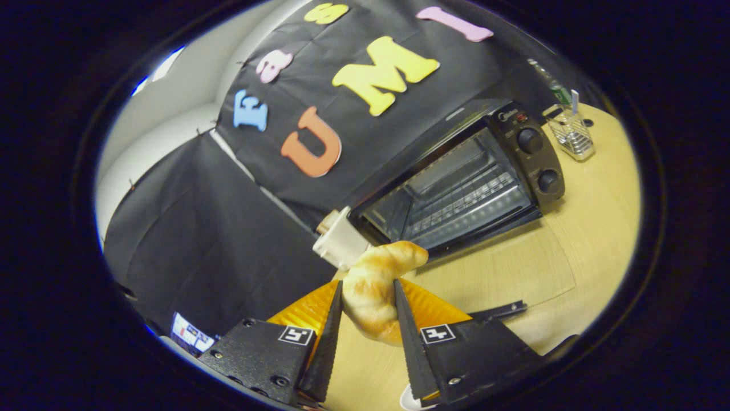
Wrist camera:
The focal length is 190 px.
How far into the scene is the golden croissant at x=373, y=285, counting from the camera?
Around 12.6 cm.

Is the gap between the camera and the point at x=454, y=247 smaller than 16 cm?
No.

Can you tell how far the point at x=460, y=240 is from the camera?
Around 28.7 cm.

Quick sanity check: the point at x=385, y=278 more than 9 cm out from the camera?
Yes.

